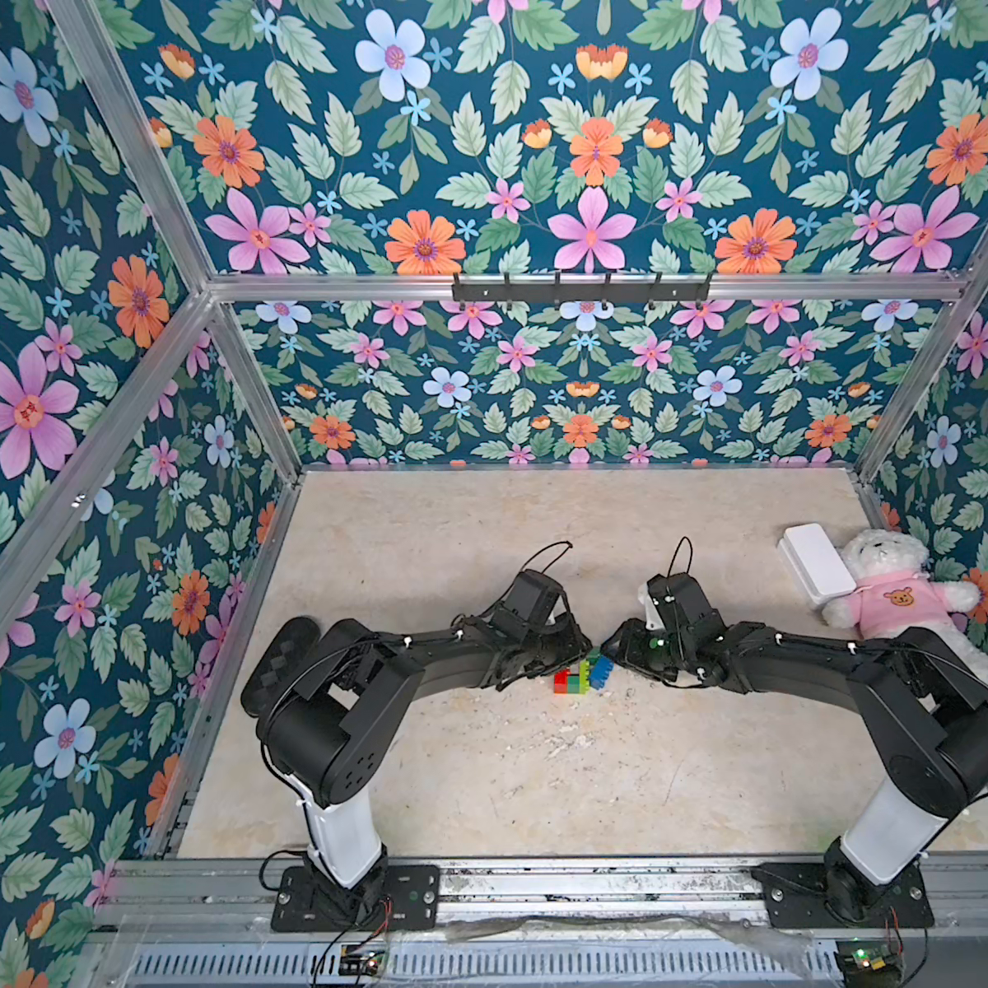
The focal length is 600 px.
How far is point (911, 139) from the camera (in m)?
0.800
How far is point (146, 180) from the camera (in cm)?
81.2
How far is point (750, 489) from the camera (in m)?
1.210
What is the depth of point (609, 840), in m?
0.798
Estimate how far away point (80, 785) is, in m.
0.732
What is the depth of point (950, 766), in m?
0.468
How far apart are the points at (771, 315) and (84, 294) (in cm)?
97.9
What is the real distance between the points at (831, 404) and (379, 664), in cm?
98.9
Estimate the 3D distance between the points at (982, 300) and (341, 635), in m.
1.055
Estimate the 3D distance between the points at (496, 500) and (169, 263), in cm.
63.8
